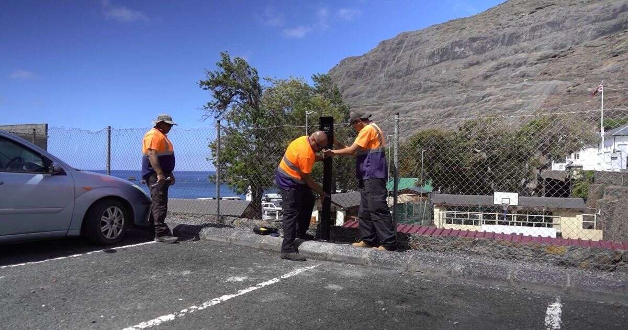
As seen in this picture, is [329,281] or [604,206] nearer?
[329,281]

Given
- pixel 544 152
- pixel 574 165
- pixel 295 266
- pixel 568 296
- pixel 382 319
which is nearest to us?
pixel 382 319

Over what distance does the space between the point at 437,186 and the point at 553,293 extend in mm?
9919

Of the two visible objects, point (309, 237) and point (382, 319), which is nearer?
point (382, 319)

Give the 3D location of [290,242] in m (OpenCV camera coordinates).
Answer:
(-0.31, 1.02, 5.78)

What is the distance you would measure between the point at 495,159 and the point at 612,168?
387cm

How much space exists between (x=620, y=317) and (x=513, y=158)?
717 centimetres

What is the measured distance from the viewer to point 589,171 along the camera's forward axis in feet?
62.3

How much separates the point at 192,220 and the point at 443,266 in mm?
4955

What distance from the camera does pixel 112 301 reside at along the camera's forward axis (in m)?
4.03

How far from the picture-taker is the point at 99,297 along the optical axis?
4.12 meters

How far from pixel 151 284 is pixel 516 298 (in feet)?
12.2

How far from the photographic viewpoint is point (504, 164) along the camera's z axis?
8469mm

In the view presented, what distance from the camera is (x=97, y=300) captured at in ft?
13.2

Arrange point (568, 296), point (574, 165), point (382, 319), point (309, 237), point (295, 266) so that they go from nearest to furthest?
point (382, 319)
point (568, 296)
point (295, 266)
point (309, 237)
point (574, 165)

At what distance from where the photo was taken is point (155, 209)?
641cm

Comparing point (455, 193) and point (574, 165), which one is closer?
point (574, 165)

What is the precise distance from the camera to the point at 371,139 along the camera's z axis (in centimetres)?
564

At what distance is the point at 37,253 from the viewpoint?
5762mm

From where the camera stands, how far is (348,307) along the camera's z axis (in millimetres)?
3982

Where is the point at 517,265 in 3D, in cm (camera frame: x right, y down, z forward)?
(246, 122, 529)

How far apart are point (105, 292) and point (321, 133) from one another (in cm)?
296

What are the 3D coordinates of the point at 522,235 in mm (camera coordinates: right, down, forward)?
(2937, 999, 6164)
